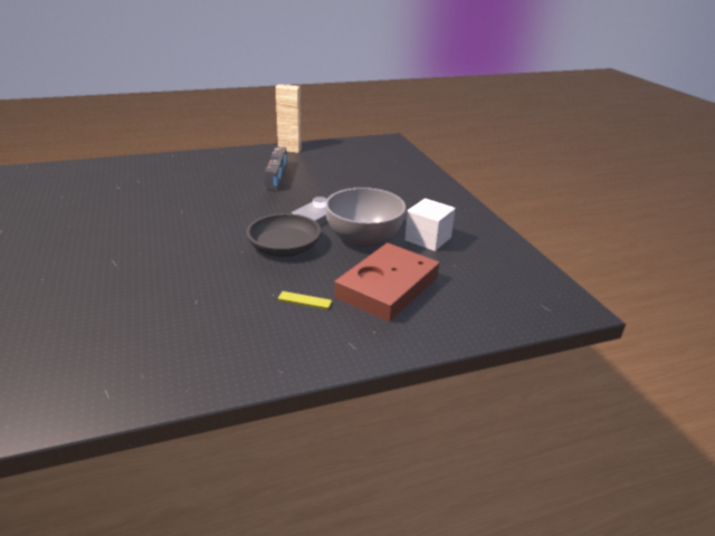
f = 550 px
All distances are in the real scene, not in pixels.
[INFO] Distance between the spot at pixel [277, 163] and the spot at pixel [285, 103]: 7.7 in
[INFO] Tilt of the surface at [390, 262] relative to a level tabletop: 1°
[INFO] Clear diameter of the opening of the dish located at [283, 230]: 4.5 in
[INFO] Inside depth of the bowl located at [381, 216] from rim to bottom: 2.4 in
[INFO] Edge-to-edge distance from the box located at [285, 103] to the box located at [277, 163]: 3.1 in
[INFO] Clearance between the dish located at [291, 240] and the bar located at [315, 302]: 3.5 in
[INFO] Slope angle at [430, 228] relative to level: 90°
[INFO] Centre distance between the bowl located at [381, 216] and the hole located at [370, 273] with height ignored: 6.3 in
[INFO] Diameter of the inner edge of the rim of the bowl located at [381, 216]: 5.1 in
